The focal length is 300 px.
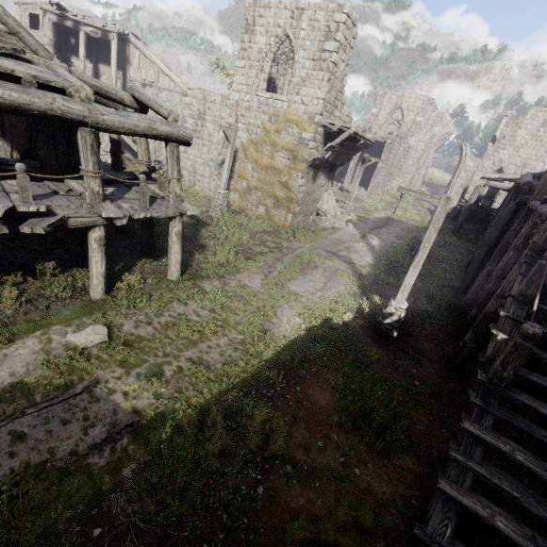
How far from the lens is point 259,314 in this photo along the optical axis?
946cm

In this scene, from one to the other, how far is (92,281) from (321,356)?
22.4 ft

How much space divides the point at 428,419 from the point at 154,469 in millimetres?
6211

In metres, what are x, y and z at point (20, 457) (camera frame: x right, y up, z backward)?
(-3.82, -2.77, -4.55)

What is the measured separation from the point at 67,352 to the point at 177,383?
8.05ft

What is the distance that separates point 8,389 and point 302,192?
52.3 ft

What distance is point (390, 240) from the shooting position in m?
20.4

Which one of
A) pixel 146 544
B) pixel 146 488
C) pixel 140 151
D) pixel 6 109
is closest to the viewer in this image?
pixel 146 544

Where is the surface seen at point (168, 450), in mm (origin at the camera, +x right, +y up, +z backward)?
(-1714, -2866, -4938)

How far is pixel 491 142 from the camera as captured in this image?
110ft

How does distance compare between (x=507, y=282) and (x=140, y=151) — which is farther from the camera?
(x=140, y=151)

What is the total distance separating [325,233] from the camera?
62.4 ft

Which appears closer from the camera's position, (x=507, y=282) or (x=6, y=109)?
(x=6, y=109)

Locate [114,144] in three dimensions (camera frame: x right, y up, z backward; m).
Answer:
(-6.29, 5.10, -11.75)

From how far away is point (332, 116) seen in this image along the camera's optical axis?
695 inches

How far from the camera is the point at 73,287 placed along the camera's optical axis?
9.05 metres

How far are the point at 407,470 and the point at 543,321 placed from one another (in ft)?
29.2

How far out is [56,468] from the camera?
4.55 metres

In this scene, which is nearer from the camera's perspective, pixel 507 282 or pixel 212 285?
pixel 507 282

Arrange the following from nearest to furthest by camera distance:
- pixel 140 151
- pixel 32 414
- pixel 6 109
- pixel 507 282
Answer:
1. pixel 32 414
2. pixel 6 109
3. pixel 507 282
4. pixel 140 151

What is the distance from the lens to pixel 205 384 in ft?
21.9

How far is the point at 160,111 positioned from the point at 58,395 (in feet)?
25.3

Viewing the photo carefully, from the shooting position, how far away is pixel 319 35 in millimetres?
15030
